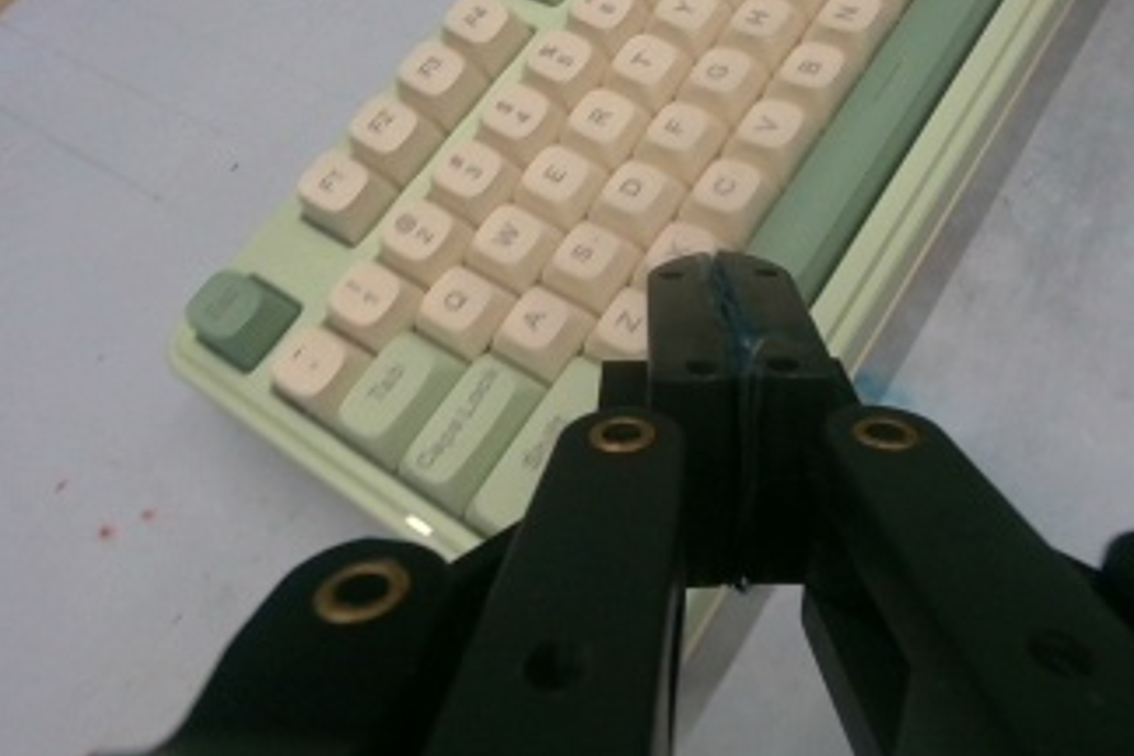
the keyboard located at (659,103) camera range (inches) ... 7.3
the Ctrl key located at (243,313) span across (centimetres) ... 1.9
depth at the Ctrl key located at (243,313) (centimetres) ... 17.0
